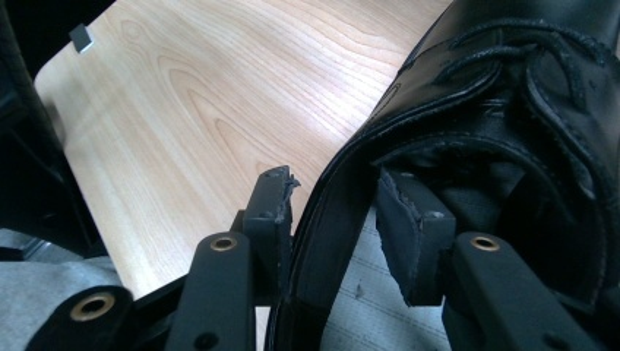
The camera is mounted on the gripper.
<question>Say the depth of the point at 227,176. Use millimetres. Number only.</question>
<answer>229</answer>
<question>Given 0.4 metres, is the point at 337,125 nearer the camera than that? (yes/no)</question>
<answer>yes</answer>
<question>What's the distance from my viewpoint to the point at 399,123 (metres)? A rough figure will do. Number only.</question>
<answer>0.08</answer>
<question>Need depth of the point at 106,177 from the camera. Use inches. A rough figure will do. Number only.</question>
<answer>11</answer>
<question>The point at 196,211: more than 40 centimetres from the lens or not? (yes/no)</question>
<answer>no</answer>
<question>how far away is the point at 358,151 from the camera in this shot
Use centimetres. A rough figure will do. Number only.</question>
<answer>9</answer>
